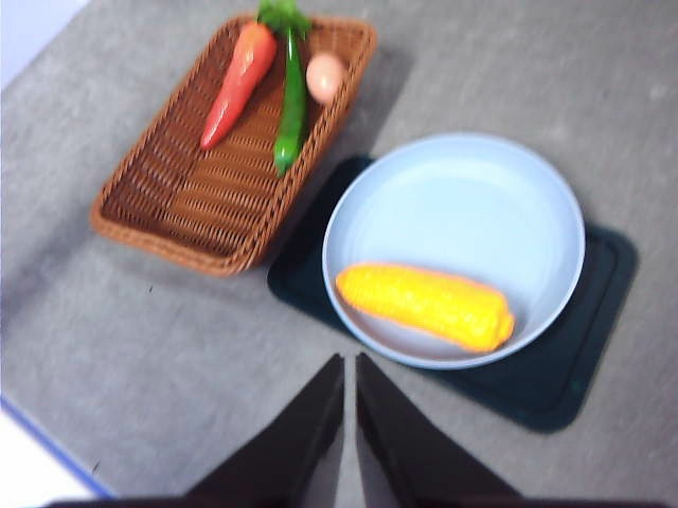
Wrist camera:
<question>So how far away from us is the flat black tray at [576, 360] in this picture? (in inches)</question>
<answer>13.0 in</answer>
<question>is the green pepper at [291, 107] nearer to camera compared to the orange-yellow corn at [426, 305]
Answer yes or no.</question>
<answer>no</answer>
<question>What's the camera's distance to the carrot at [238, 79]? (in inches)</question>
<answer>19.7 in</answer>
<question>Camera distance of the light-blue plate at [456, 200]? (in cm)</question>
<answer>41.3 cm</answer>
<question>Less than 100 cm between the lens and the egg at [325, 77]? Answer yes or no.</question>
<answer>yes</answer>
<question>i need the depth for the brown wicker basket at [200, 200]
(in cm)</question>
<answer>48.8 cm</answer>
